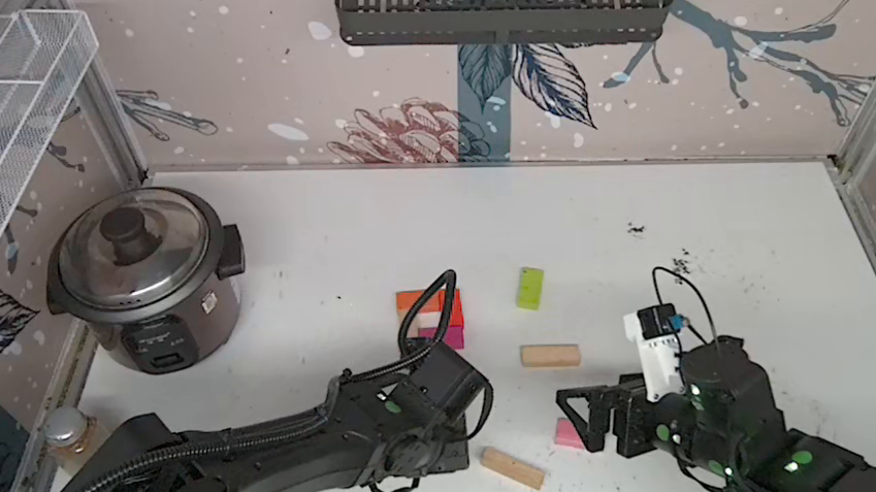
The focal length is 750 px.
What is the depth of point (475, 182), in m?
1.272
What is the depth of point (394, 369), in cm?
71.9
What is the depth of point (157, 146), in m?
1.247
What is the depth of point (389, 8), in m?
0.943
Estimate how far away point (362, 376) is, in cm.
71.2
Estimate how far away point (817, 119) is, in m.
1.220
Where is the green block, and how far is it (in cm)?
(530, 282), 109.0 cm
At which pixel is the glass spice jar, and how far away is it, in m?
(64, 425), 0.840 m
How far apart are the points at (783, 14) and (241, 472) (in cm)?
96.5
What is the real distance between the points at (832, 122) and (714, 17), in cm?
31.1
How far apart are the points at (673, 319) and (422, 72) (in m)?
0.591
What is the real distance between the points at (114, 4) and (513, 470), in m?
0.834
